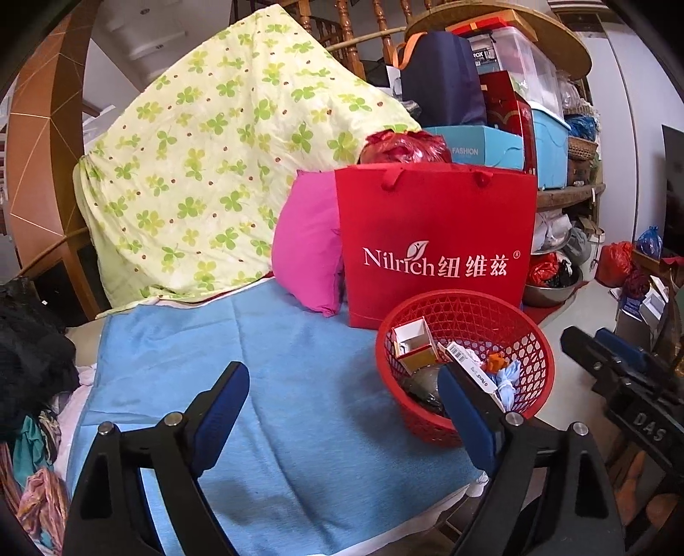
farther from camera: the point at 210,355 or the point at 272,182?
point at 272,182
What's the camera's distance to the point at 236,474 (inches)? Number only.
12
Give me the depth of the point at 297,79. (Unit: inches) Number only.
29
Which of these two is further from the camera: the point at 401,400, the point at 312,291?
point at 312,291
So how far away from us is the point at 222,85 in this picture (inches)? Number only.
33
